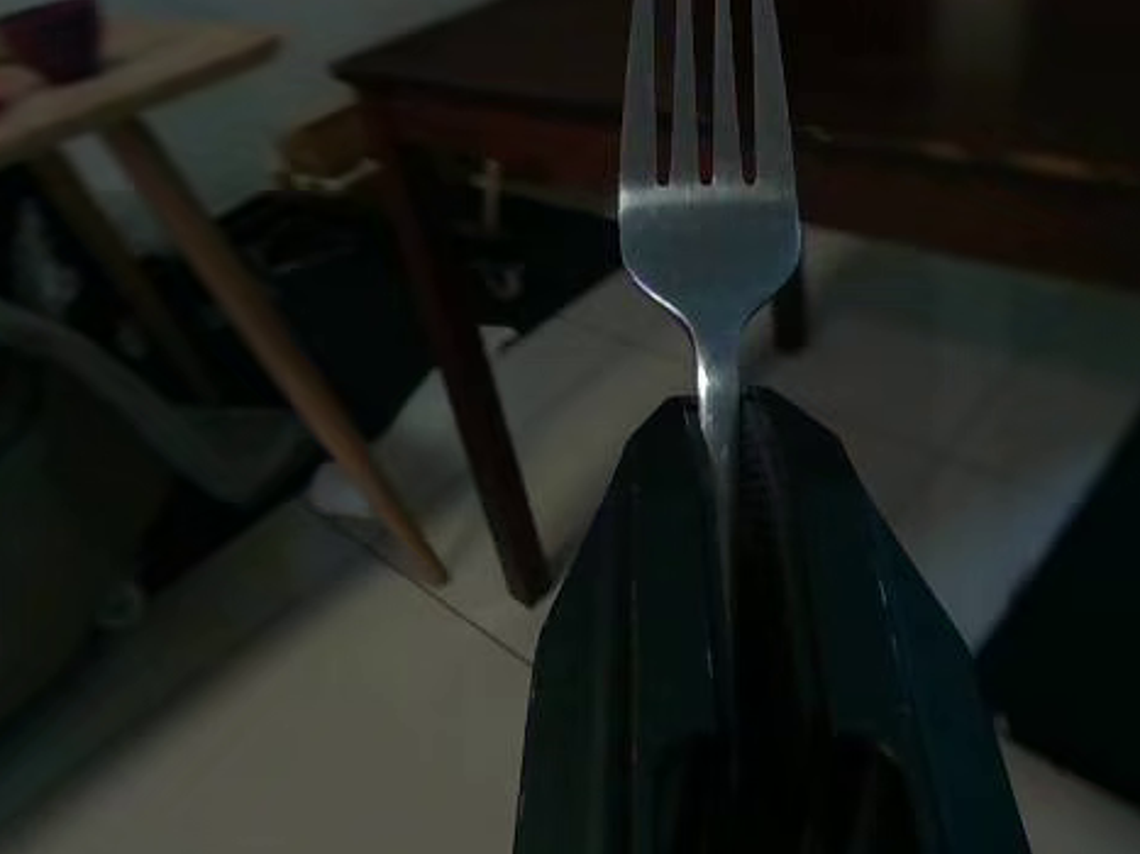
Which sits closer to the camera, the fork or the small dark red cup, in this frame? The fork
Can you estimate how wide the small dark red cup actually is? 7.3 centimeters
